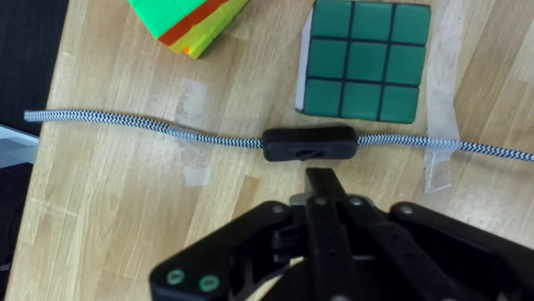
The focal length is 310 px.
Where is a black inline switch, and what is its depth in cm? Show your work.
Position in the image: (325, 143)
Edge pixels: (263, 145), (357, 142)
Span in the image = √((357 - 263)² + (145 - 142)²) = 94 px
Actual span ≈ 5.7 cm
Depth = focal length × actual span / span in the image = 310 × 5.7 / 94 = 18.8 cm
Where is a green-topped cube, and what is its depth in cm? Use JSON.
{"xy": [364, 36], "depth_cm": 14.3}
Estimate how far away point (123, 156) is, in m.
0.212
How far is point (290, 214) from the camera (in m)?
0.121
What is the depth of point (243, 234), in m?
0.104
